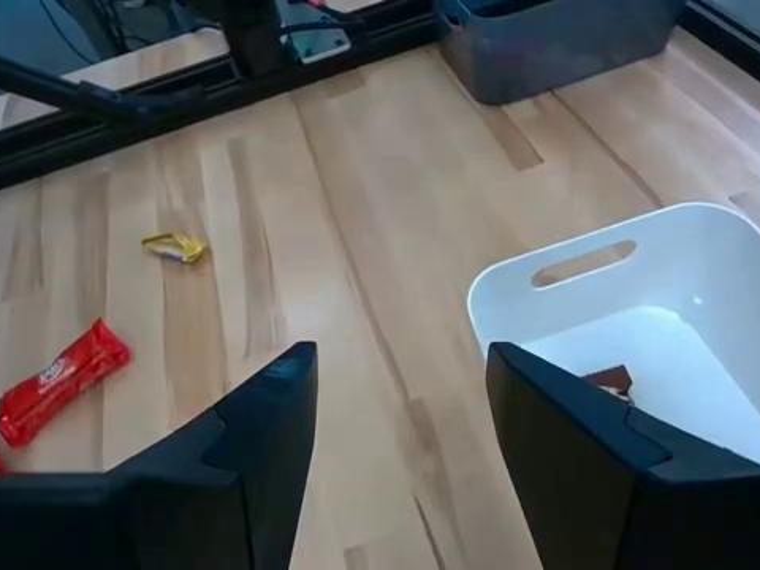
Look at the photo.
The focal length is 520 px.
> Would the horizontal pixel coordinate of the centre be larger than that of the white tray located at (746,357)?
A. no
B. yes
A.
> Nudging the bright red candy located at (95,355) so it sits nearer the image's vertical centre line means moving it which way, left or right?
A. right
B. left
A.
